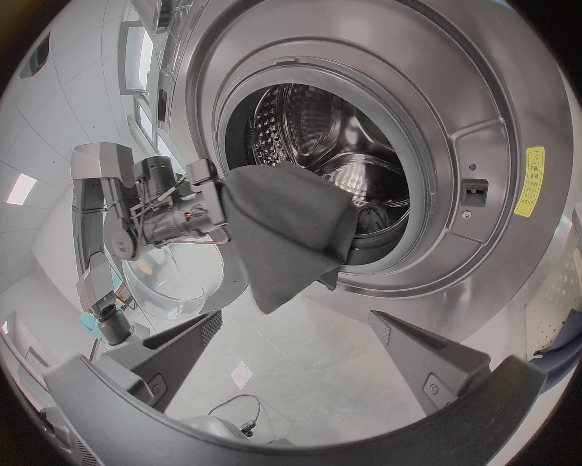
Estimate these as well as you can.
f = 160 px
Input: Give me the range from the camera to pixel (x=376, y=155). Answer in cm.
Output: 34.8
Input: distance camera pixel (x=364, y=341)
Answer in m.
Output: 0.395
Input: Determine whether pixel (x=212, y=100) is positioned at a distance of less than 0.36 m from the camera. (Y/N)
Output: Y
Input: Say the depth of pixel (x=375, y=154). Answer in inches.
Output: 13.8
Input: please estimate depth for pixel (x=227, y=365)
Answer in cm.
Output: 52.1
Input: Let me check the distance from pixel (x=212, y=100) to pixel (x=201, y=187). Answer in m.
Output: 0.126
